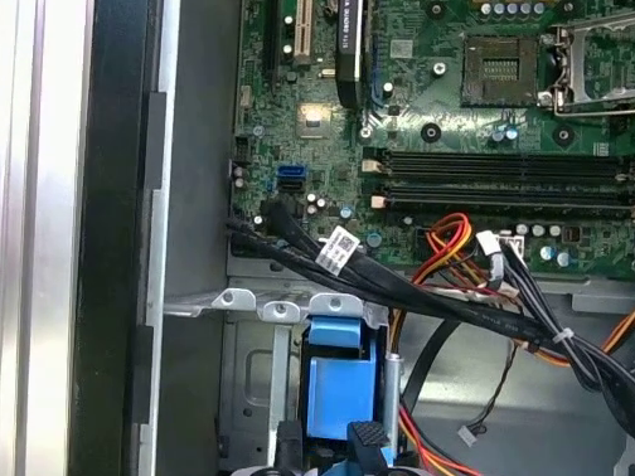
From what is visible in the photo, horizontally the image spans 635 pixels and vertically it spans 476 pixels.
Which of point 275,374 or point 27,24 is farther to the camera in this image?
point 27,24

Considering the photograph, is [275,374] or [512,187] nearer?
[275,374]

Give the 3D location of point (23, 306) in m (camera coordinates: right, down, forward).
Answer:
(-0.211, 0.049, 0.345)

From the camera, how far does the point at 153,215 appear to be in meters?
0.161

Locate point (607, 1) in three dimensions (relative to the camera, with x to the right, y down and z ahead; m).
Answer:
(0.167, -0.136, 0.296)

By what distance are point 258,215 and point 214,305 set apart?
0.453 feet

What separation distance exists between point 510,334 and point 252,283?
157 mm

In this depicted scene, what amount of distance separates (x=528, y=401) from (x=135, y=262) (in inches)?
10.07

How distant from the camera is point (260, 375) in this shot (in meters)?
0.319

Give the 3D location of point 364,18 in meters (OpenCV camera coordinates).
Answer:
(0.022, -0.105, 0.242)

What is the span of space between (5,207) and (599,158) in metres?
0.389

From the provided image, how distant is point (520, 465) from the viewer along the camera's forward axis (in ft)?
0.996

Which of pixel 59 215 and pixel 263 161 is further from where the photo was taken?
pixel 59 215

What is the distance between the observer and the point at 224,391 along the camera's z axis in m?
0.319

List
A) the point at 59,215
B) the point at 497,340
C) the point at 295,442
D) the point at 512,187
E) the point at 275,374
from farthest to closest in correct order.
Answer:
the point at 59,215 → the point at 497,340 → the point at 512,187 → the point at 275,374 → the point at 295,442

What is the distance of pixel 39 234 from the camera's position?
13.58 inches

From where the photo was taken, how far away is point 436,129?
301 millimetres

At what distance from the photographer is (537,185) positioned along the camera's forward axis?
28.7 cm

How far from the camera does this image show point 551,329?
9.25 inches

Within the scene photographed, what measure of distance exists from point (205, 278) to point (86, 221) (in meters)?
0.112

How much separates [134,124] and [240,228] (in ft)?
0.412

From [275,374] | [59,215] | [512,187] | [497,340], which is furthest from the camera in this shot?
[59,215]

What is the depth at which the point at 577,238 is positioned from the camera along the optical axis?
28.6cm
